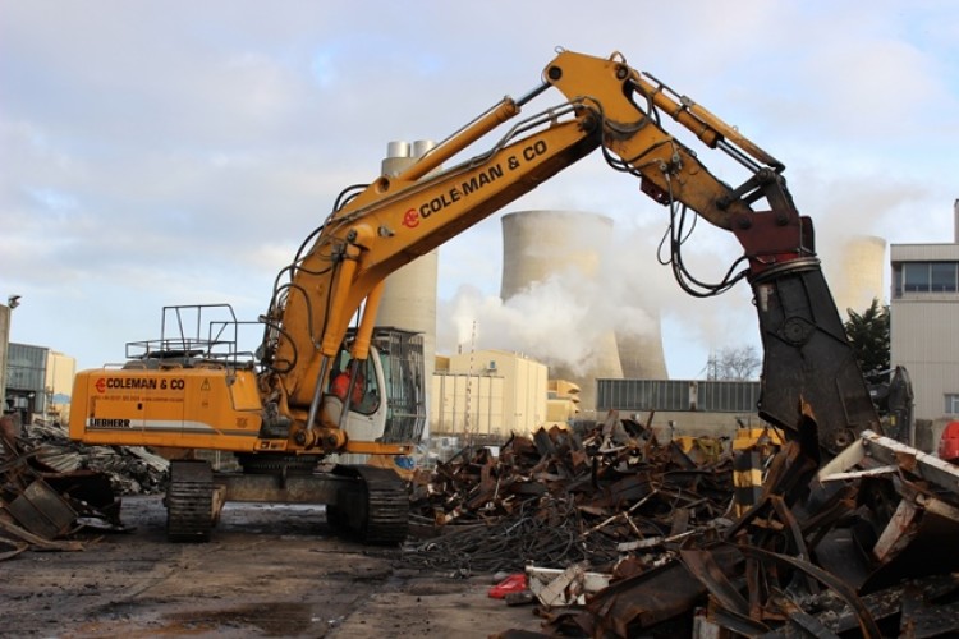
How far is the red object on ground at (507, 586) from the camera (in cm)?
905.5
